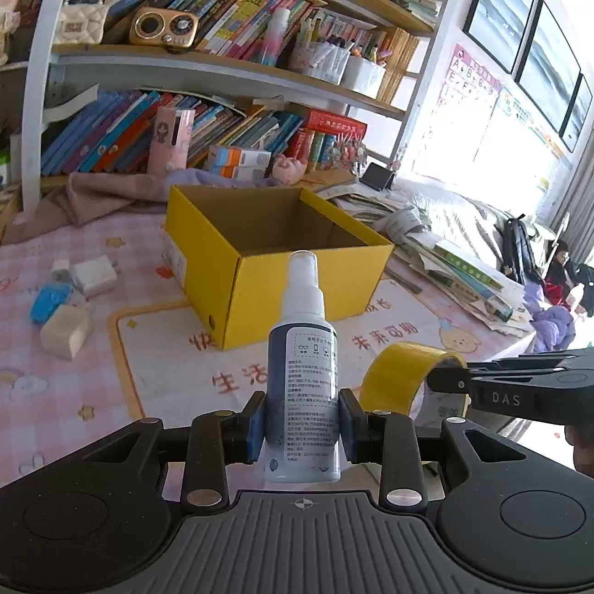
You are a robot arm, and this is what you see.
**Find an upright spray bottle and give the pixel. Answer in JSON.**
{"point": [303, 366]}

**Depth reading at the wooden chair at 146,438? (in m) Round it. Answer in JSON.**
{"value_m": null}

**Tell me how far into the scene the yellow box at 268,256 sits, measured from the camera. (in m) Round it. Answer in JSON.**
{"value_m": 0.32}

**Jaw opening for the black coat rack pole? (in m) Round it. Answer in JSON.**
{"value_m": null}

